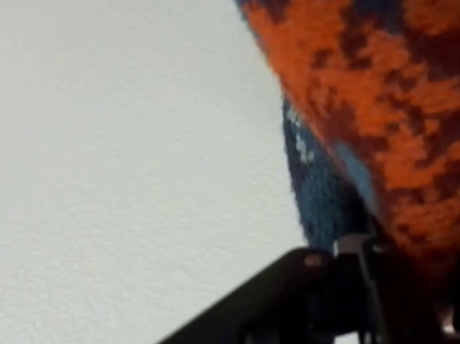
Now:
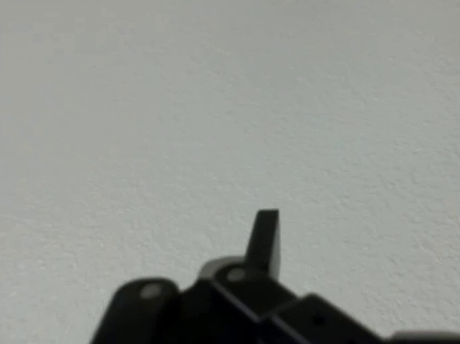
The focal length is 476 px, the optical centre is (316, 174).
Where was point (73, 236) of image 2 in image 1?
[29, 303]
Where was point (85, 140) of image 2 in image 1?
[17, 197]
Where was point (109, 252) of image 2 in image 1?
[77, 312]
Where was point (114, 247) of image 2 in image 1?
[82, 306]
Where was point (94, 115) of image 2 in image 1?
[21, 168]
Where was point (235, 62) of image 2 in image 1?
[173, 88]
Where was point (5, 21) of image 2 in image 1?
out of view
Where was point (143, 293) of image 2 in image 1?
on the gripper
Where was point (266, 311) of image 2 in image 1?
on the gripper
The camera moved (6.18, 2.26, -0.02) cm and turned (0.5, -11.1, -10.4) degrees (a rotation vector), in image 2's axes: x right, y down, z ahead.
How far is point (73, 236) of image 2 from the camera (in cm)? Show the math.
Same point in image 1: (29, 303)
Lens distortion: small
With the camera's turn undone = (29, 303) rotated by (-0.5, 11.1, 10.4) degrees = (126, 254)
Disparity in x = 126 - 73 = 53 px
Pixels from centre = 126 - 316 = -190 px
Depth = (focal length * move right - pixels from centre * move ahead) / disparity = (476 * 6.18 - (-190) * (-0.02)) / 53 = (2941.68 - 3.8) / 53 = 2937.88 / 53 = 55.4 cm
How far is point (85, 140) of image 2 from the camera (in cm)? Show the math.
Same point in image 1: (17, 197)
Lens distortion: small
With the camera's turn undone = (17, 197) rotated by (-0.5, 11.1, 10.4) degrees = (133, 157)
Disparity in x = 133 - 85 = 48 px
Pixels from centre = 133 - 316 = -183 px
Depth = (focal length * move right - pixels from centre * move ahead) / disparity = (476 * 6.18 - (-183) * (-0.02)) / 48 = (2941.68 - 3.66) / 48 = 2938.02 / 48 = 61.2 cm
